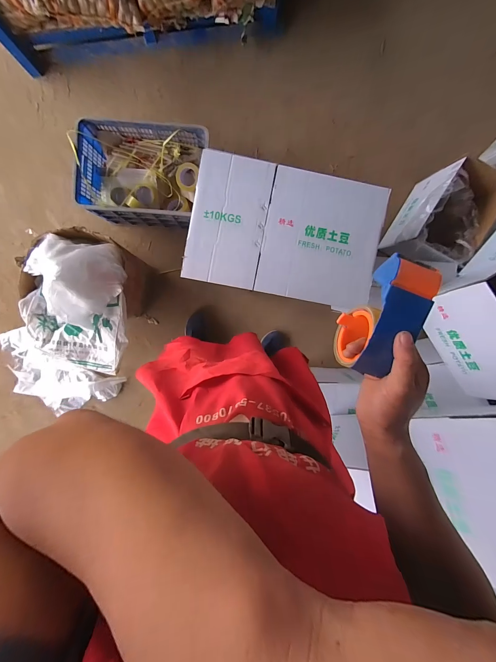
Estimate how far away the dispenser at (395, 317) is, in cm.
35.4
